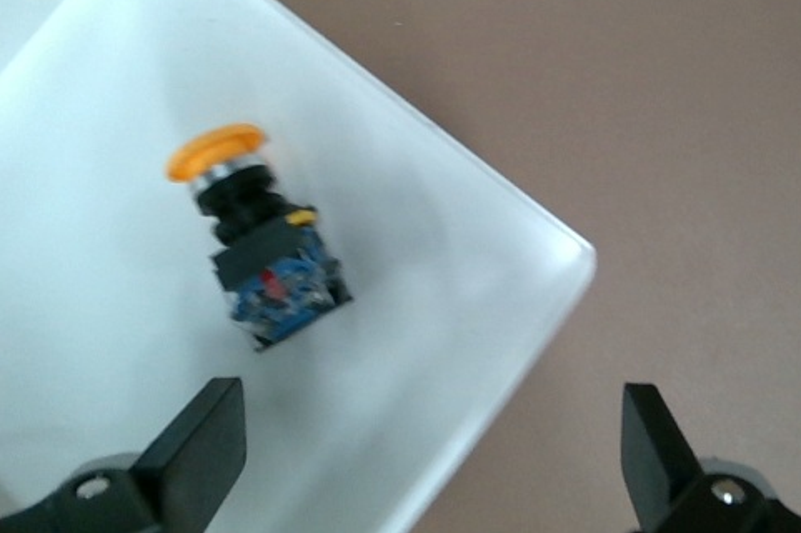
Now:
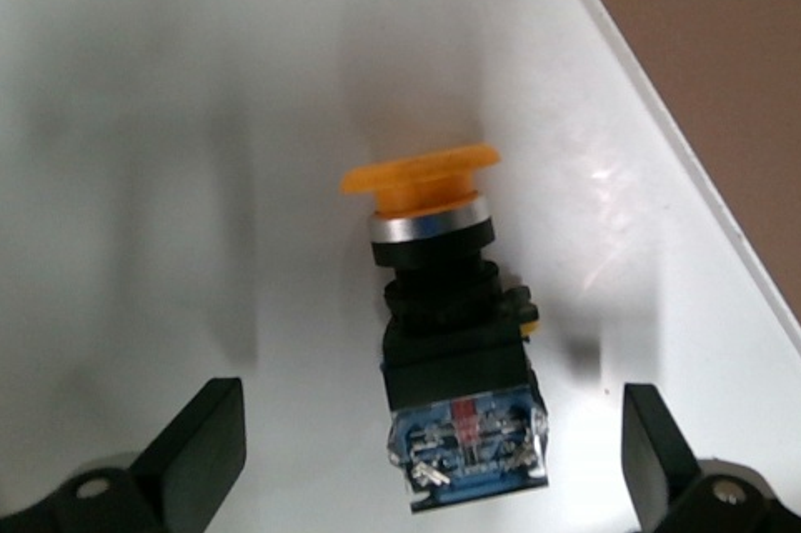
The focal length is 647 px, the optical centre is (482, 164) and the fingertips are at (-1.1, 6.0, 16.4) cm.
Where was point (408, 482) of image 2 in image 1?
[250, 335]
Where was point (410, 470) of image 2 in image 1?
[248, 327]
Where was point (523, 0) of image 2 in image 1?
[265, 39]
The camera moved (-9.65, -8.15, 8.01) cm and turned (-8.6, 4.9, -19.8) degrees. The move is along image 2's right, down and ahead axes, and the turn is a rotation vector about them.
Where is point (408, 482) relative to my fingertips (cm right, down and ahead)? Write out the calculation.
Same point in image 1: (250, 335)
Lens distortion: small
Corrected for the turn = (250, 335) rotated by (8.6, -4.9, 19.8) degrees = (162, 142)
Parallax in y = 142 - 482 = -340 px
Pixels from centre = 142 - 164 = -22 px
Depth = (focal length · move down - pixels from centre · move ahead) / parallax = (647 · (-8.15) - (-22) · 8.01) / (-340) = (-5273.05 - (-176.22)) / (-340) = -5096.83 / (-340) = 15.0 cm
Right of the camera = (x - centre x) · depth / focal length = (408 - 482) · 15.0 / 647 = -1.7 cm
Down from the camera = (y - centre y) · depth / focal length = (482 - 164) · 15.0 / 647 = 7.4 cm
From the fingertips = (right, down, depth) - fingertips = (-1.7, 7.4, 15.0) - (-1.1, 6.0, 16.4) = (-0.6, 1.4, -1.4) cm
Would closing now pinch that exact spot? maybe
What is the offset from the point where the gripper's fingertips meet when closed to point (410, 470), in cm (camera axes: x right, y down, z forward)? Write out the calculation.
Same point in image 1: (248, 327)
Lens distortion: small
Corrected for the turn = (248, 327) rotated by (8.6, -4.9, 19.8) degrees = (163, 133)
Parallax in y = 133 - 470 = -337 px
Pixels from centre = 133 - 164 = -31 px
Depth = (focal length · move down - pixels from centre · move ahead) / parallax = (647 · (-8.15) - (-31) · 8.01) / (-337) = (-5273.05 - (-248.31)) / (-337) = -5024.74 / (-337) = 14.9 cm
Right of the camera = (x - centre x) · depth / focal length = (410 - 482) · 14.9 / 647 = -1.7 cm
Down from the camera = (y - centre y) · depth / focal length = (470 - 164) · 14.9 / 647 = 7.0 cm
From the fingertips = (right, down, depth) - fingertips = (-1.7, 7.0, 14.9) - (-1.1, 6.0, 16.4) = (-0.6, 1.0, -1.5) cm
Would closing now pinch that exact spot? yes
